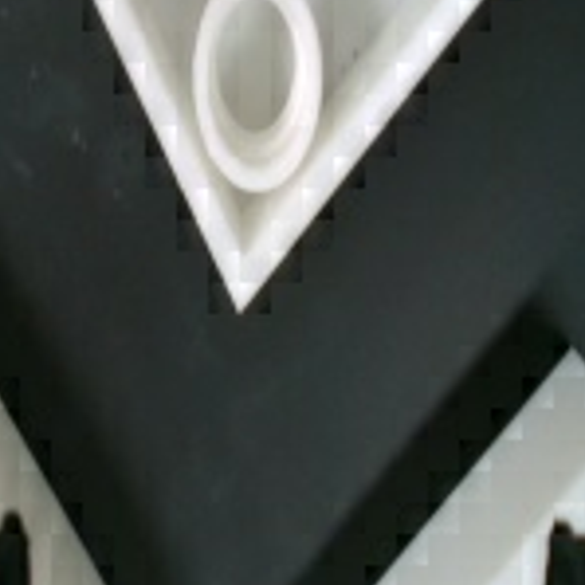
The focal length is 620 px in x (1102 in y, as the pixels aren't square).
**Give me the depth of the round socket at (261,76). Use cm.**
18.1 centimetres

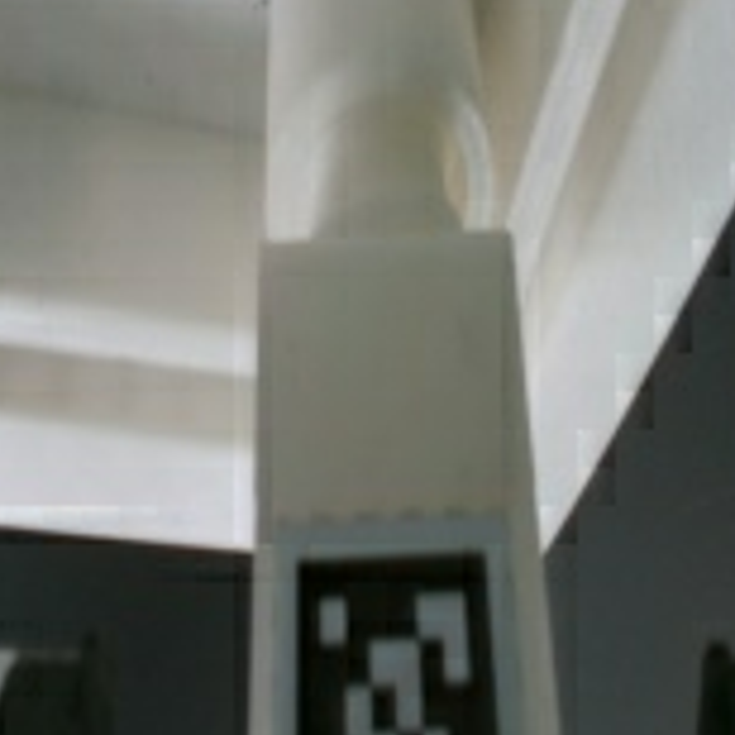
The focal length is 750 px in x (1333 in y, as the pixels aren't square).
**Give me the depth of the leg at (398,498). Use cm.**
8.2 centimetres

